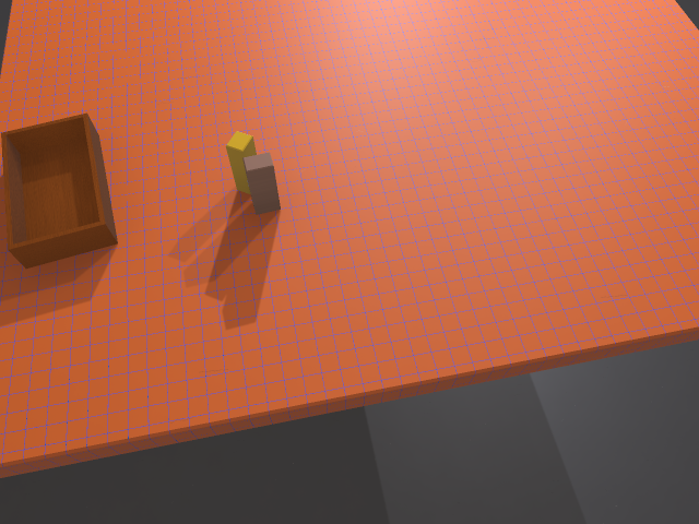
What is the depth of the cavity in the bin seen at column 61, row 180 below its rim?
around 25 mm
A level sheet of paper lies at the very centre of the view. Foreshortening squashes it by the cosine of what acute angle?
around 31°
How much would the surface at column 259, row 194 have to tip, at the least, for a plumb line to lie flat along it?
around 0°
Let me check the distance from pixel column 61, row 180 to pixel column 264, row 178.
around 195 mm
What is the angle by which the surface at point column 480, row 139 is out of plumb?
around 90°
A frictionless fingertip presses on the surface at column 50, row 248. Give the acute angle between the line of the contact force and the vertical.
around 90°
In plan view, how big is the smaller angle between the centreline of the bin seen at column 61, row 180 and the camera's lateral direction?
around 70°
